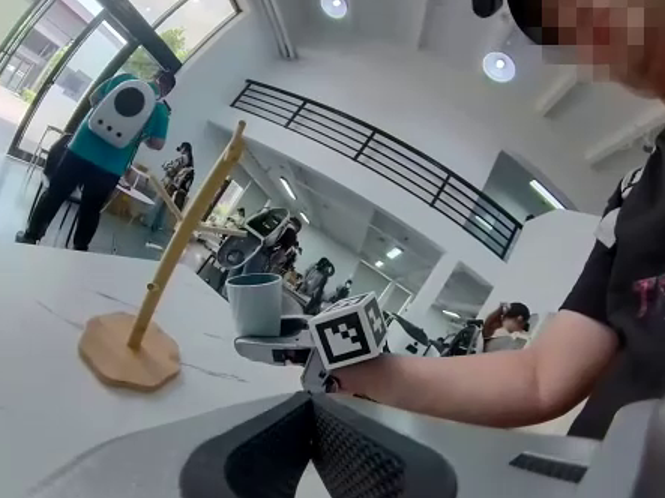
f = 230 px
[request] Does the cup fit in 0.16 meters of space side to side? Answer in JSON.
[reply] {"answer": true}
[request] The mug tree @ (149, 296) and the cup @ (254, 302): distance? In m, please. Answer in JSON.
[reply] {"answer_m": 0.146}
